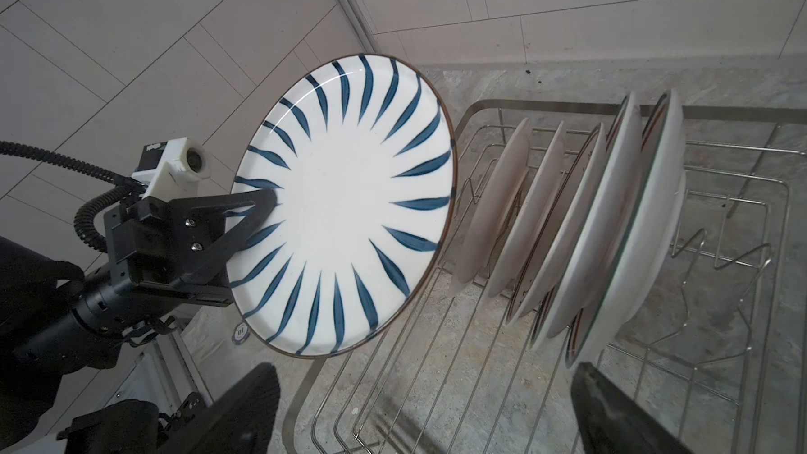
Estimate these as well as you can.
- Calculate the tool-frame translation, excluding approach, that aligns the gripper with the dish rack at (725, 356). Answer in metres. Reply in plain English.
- Aligning the claw with the dish rack at (725, 356) in the gripper's frame takes 0.257m right and 0.133m down.
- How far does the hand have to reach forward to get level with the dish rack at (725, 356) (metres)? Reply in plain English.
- The dish rack: 0.114m.
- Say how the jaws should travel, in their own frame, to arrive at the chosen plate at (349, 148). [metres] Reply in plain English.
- 0.055m left, 0.020m up and 0.160m forward in the hand's frame.
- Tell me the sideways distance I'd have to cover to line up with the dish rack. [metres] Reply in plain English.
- Around 0.257m right.
